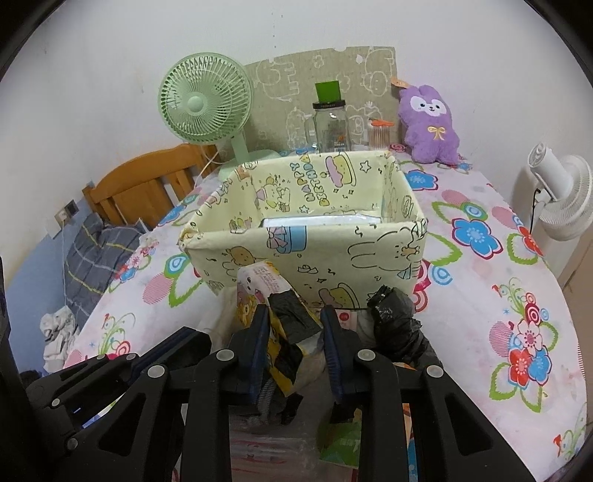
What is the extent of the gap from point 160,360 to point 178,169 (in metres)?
0.761

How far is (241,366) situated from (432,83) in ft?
2.245

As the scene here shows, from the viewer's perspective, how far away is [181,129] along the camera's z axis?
1.318ft

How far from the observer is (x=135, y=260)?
0.355 metres

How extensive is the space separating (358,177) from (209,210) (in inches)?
6.89

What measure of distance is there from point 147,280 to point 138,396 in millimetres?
312

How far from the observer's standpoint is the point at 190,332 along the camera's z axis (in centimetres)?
12.9

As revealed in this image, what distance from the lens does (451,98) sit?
39.3 centimetres

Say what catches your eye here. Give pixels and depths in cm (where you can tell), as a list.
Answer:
- crumpled black bag [397, 321]: 13.9 cm
- cartoon-printed soft packet [259, 286]: 12.9 cm
- white fan [560, 193]
- glass jar [330, 126]
- green fan [204, 108]: 35.5 cm
- purple plush [430, 122]: 37.0 cm

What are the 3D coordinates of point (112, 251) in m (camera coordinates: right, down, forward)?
(-0.755, -0.008, 0.726)

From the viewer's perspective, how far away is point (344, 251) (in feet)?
0.500

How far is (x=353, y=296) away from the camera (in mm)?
187

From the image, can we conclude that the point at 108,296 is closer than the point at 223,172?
Yes

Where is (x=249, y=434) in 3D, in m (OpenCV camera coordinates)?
(-0.033, 0.134, 0.128)

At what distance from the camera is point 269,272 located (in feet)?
0.449

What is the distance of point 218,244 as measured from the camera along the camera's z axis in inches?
6.41

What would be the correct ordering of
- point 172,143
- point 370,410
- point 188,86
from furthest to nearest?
1. point 172,143
2. point 188,86
3. point 370,410

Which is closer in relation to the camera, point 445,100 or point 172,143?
point 445,100
